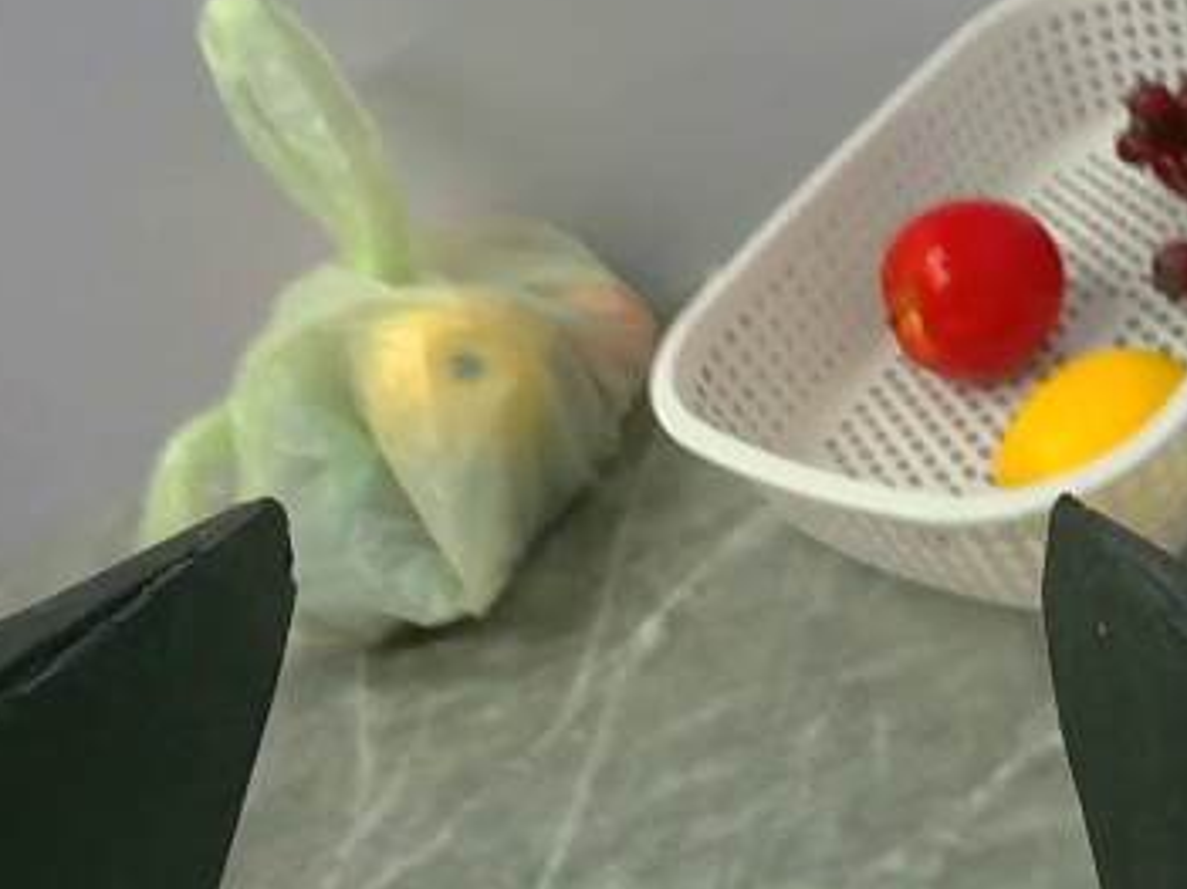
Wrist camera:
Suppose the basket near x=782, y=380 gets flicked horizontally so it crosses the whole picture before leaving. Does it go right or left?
Left.

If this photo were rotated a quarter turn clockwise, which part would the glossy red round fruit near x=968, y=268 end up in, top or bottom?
Bottom.

